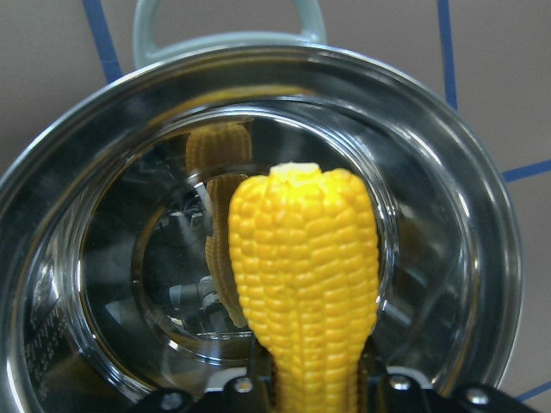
Which vertical adjustment, up or down in the camera picture, aims the jaws straight at the corn at pixel (305,253)?

up

What lateral offset separates the corn at pixel (305,253) from the gripper's fingertips?

0.004 metres to the left

Work out how far the corn at pixel (305,253) is from the camera's viewpoint.

0.120 metres

